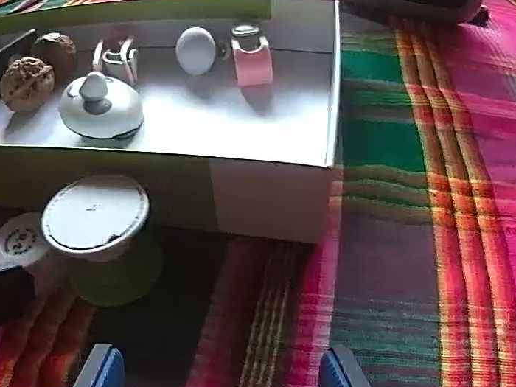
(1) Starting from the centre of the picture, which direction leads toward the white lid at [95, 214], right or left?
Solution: left
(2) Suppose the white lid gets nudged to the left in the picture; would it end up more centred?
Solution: no
